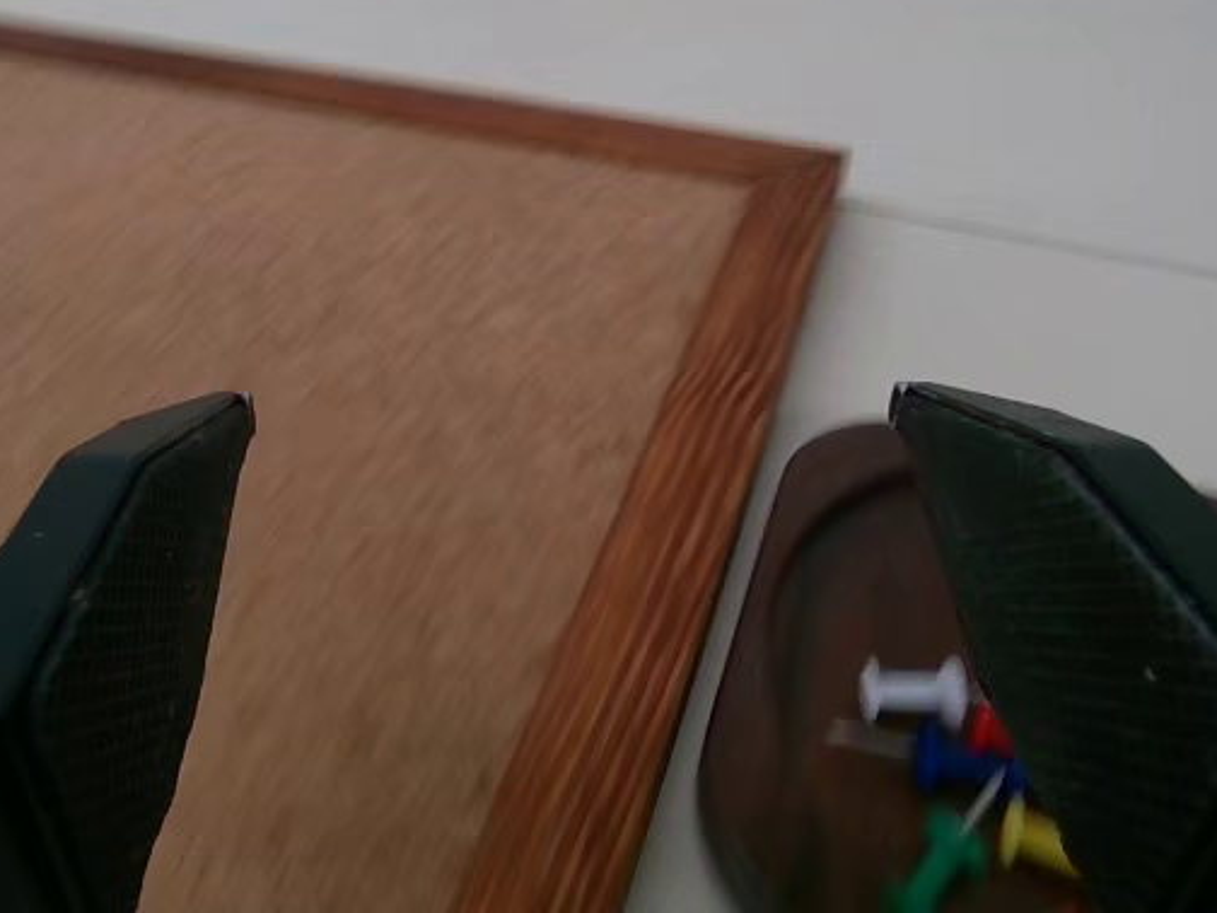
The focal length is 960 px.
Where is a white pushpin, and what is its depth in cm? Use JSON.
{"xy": [923, 694], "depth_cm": 14.8}
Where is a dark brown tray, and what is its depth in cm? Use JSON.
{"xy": [812, 827], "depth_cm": 13.7}
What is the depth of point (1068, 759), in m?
0.07
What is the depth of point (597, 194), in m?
0.25
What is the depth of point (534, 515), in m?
0.18
